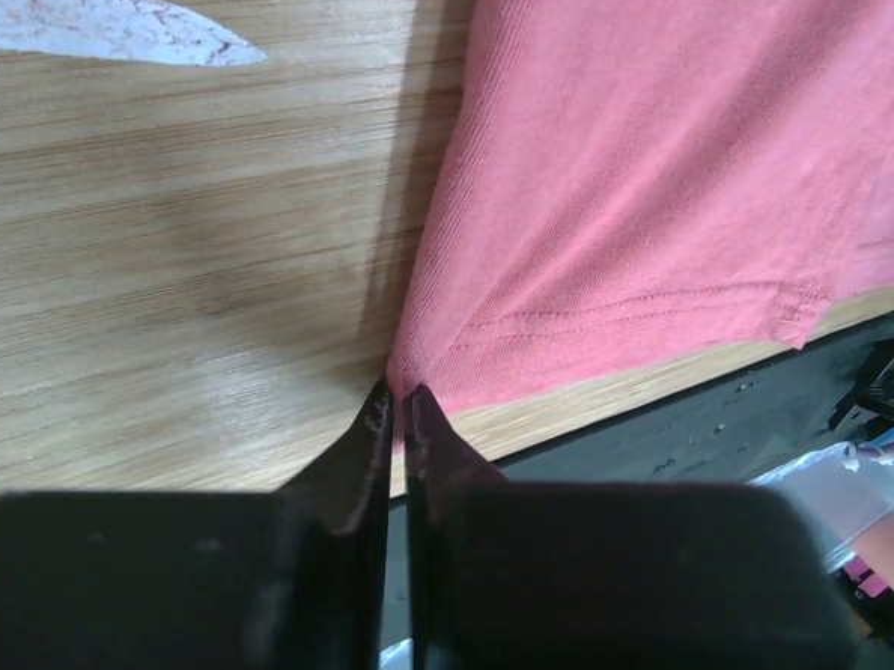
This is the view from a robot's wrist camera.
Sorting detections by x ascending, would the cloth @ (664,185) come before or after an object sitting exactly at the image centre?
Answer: after
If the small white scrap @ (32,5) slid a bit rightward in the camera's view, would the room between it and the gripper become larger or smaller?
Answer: smaller
